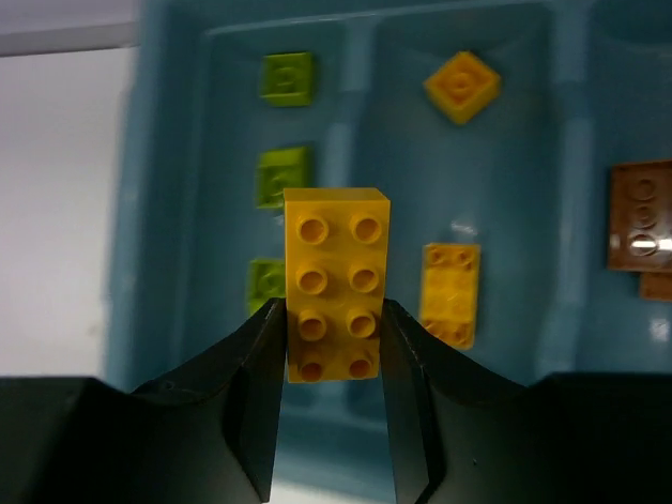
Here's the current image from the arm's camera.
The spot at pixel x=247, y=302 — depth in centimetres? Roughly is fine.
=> 32
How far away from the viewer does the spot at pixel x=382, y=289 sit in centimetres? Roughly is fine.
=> 13
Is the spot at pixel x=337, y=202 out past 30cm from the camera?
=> no
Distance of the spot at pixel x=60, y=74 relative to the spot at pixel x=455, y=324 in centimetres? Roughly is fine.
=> 42
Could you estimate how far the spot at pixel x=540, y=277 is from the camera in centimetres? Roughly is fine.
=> 26
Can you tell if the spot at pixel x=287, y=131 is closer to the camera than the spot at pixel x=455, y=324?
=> no
